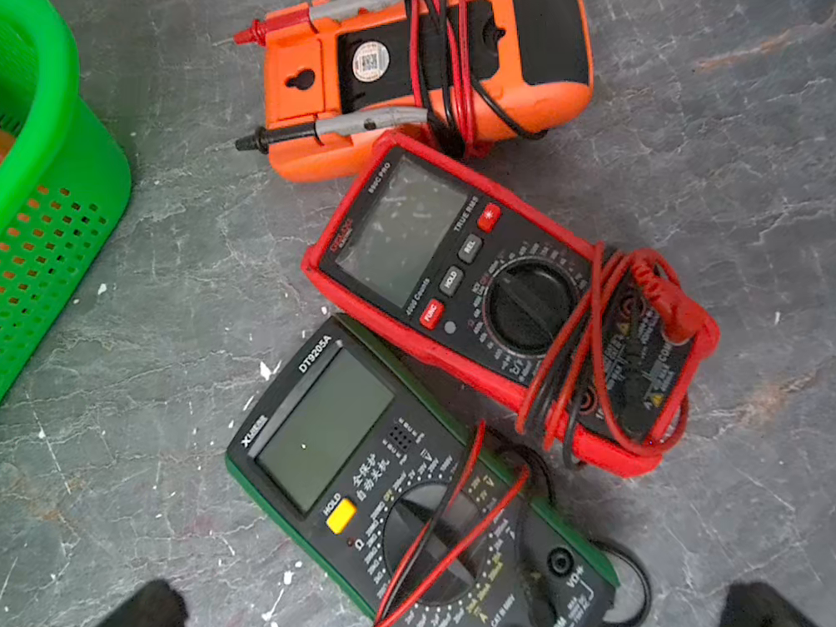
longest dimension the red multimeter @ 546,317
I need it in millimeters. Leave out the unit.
166
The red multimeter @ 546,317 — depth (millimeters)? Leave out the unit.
223
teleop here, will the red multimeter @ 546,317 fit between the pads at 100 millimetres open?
Yep.
